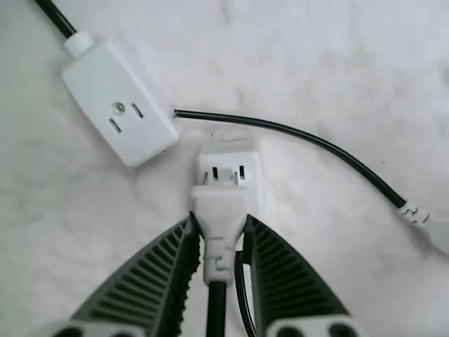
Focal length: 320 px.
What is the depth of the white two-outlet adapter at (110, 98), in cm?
14.1
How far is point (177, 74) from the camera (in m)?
0.143
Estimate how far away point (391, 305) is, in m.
0.196
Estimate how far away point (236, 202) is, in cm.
12.3
